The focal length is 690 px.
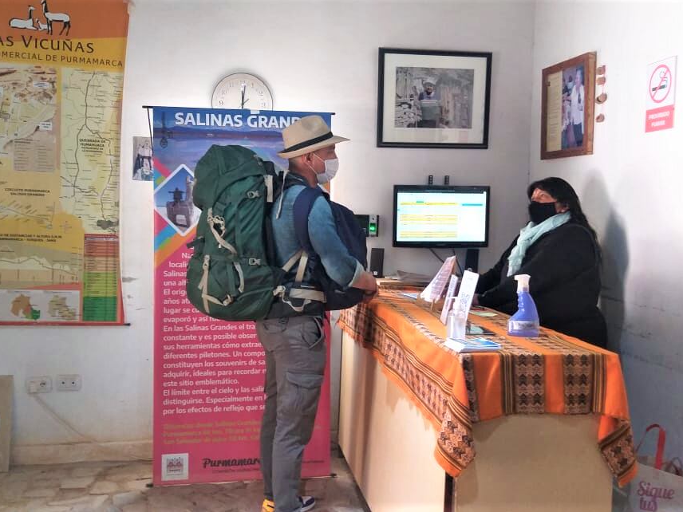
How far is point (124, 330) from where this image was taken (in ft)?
11.6

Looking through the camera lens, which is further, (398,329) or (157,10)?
(157,10)

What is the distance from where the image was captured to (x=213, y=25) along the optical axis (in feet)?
11.5

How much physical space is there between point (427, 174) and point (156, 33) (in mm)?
1543

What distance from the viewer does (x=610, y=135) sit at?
3011mm

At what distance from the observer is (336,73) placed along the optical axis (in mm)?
3607

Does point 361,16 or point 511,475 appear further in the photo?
point 361,16

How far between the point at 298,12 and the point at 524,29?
1226 millimetres

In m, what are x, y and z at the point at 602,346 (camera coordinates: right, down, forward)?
(1.05, 0.36, 2.76)

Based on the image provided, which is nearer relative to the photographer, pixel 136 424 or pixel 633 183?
pixel 633 183

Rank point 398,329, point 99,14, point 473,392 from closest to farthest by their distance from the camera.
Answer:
point 473,392 → point 398,329 → point 99,14

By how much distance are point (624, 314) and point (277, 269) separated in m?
1.52

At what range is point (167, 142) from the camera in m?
3.13

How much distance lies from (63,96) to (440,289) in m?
2.13

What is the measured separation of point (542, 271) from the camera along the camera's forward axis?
8.77 feet

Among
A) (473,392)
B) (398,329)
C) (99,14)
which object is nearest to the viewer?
(473,392)

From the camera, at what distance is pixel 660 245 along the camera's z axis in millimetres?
2635

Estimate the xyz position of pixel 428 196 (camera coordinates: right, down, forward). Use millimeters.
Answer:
(455, -309, 3600)

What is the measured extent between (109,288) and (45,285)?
0.97 ft

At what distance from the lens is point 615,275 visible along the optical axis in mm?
2972

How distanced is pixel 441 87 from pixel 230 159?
1591mm

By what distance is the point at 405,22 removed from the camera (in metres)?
3.64

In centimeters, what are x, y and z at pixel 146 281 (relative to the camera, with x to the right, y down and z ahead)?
(-98, 13, 353)
